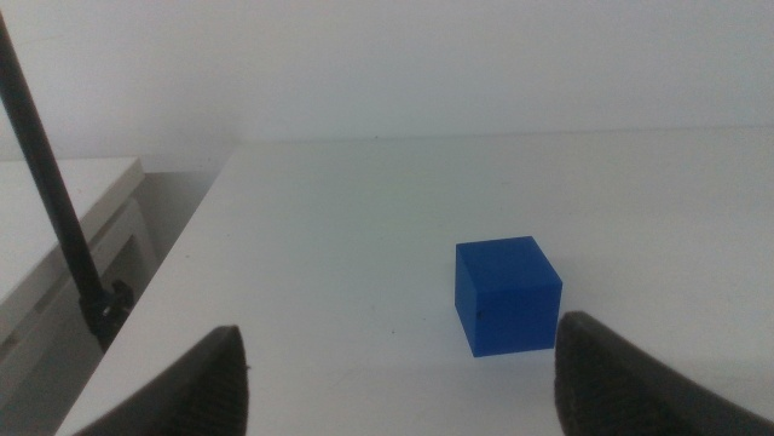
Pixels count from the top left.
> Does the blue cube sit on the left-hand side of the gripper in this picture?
no
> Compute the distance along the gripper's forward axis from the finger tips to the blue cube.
17.4cm
